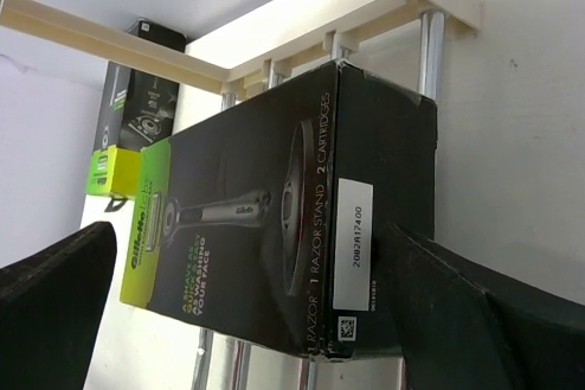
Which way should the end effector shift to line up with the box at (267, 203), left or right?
right
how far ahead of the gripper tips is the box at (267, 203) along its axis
1.9 cm
